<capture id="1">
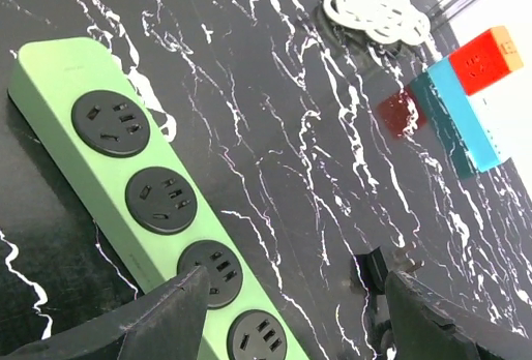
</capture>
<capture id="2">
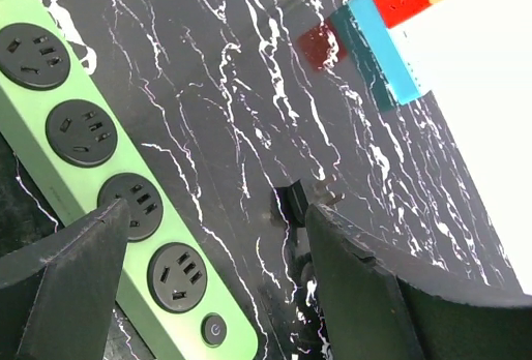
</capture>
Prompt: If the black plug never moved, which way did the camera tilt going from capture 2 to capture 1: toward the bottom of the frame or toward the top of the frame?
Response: toward the top of the frame

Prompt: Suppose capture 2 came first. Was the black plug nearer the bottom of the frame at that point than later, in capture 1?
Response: no

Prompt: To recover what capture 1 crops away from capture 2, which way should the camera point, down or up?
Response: down

